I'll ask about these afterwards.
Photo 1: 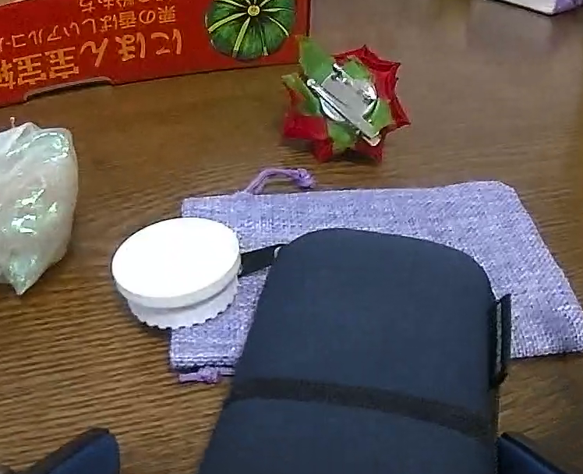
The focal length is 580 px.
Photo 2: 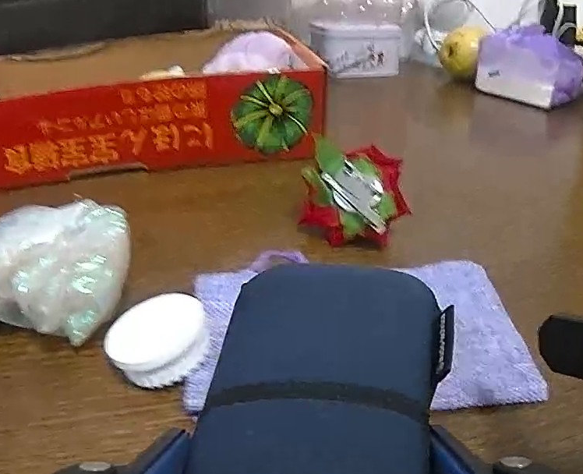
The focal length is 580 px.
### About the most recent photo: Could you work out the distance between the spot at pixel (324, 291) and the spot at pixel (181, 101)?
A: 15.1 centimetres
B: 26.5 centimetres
B

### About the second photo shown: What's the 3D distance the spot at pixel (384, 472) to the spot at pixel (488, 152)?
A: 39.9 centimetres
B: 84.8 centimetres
A

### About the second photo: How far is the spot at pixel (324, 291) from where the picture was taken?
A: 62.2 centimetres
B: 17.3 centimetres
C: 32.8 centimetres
B

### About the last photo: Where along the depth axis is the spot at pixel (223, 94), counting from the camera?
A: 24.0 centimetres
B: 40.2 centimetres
B

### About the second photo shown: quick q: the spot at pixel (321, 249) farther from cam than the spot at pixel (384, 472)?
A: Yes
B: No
A

